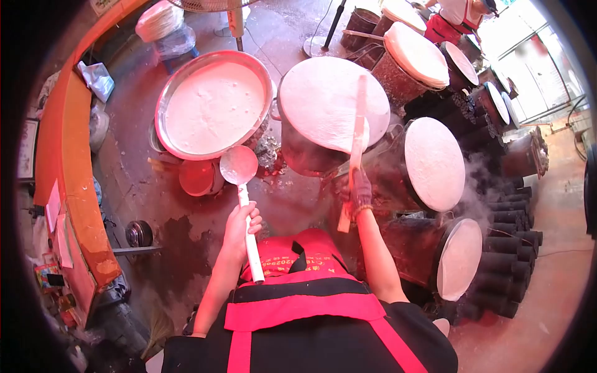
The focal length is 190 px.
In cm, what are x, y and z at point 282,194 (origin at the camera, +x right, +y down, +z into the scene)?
(-18.5, 1.9, 129.0)

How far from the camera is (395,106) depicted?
3.124 feet

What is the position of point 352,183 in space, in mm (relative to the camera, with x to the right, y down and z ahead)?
(114, -21, 507)

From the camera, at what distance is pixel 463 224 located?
597 mm

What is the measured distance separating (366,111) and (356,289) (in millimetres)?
509

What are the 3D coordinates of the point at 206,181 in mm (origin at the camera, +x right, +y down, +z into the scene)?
(-596, -59, 990)

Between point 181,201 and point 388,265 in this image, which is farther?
point 181,201

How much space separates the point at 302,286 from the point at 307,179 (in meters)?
1.090

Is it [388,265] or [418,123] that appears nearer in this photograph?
[388,265]

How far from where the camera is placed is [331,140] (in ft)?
1.776

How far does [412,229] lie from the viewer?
85.9 cm

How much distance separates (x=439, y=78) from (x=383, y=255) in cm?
78.7

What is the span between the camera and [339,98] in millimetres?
547

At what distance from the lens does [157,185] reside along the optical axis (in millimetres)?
1074

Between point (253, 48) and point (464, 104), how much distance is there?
181.9cm

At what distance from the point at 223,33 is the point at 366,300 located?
2.205 metres

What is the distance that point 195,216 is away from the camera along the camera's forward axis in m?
1.162

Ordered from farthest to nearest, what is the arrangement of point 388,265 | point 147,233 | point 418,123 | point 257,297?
point 147,233
point 418,123
point 388,265
point 257,297

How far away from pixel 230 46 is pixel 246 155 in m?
1.594

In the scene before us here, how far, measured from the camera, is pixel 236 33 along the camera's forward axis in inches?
24.96

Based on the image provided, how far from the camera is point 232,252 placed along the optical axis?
1.043 ft

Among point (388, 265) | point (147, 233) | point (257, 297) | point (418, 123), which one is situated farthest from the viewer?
point (147, 233)

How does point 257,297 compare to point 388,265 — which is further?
point 388,265
